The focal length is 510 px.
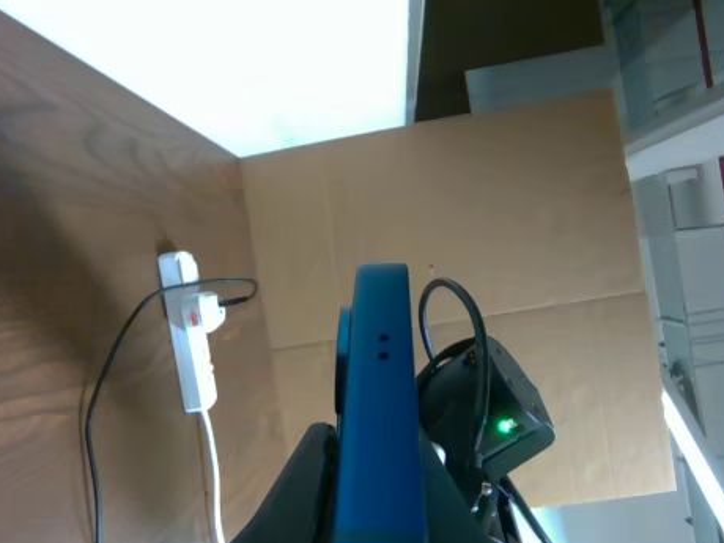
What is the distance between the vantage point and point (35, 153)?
1.493ft

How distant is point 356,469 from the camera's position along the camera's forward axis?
71 mm

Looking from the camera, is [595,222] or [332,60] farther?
[595,222]

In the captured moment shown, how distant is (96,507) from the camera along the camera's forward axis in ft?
1.50

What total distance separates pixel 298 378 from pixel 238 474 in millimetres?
300

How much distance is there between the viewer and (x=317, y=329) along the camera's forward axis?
106.8 cm

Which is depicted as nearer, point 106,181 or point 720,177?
point 106,181

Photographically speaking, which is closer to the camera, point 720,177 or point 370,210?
point 370,210

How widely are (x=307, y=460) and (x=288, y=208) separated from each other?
100.8 centimetres

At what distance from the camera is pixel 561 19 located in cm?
97.5

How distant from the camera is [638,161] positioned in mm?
2834

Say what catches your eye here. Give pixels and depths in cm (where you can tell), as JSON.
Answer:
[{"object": "white cord", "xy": [214, 468]}, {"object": "phone", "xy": [383, 413], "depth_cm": 8.0}]

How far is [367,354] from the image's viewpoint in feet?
0.29

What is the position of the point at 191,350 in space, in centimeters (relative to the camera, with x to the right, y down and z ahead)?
(-21.5, 9.9, 64.7)

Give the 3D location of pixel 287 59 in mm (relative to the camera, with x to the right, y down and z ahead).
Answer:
(-93, -265, 638)

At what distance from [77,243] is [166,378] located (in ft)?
0.68

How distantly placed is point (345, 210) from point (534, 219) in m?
0.38

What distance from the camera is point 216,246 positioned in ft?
2.86
